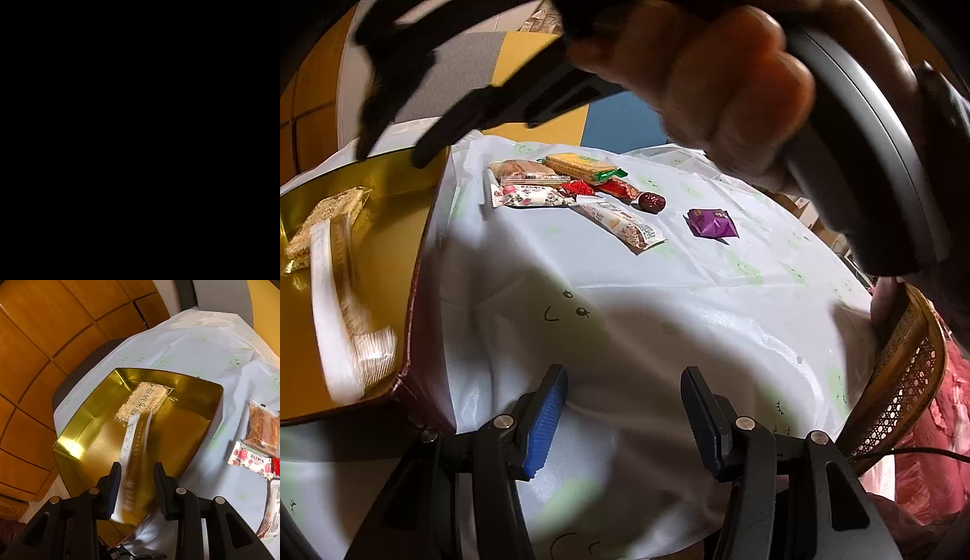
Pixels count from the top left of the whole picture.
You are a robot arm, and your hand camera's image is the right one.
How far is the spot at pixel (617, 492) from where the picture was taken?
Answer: 9.5 cm
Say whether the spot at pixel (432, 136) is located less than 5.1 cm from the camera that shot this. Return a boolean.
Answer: false
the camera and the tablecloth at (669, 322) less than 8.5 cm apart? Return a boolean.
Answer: false
